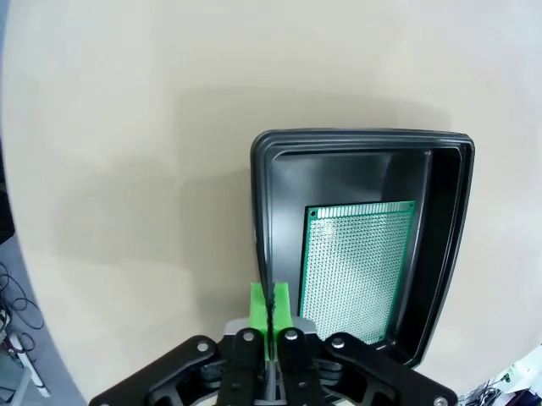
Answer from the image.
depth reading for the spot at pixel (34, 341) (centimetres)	107.6
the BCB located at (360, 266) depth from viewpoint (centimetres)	17.4
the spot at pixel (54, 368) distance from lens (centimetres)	115.3
